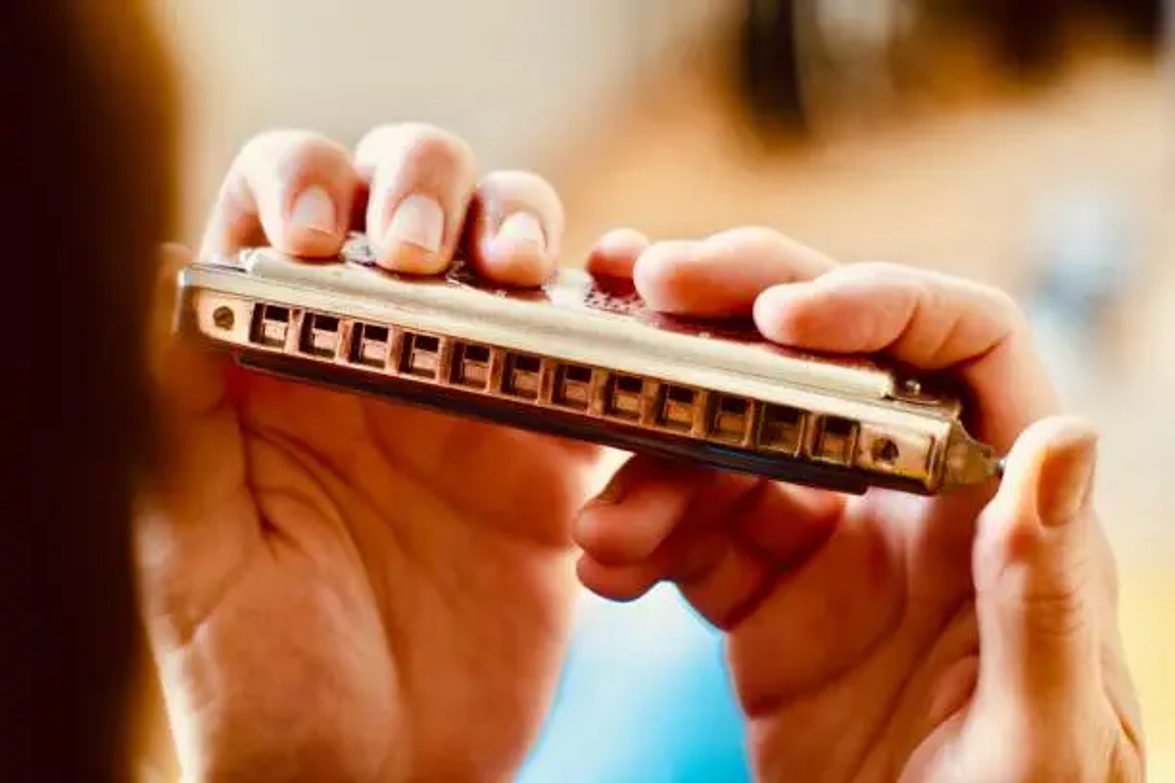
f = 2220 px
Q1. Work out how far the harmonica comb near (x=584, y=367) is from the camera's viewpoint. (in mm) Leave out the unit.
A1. 380

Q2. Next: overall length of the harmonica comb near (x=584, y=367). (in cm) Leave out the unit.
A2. 14.3

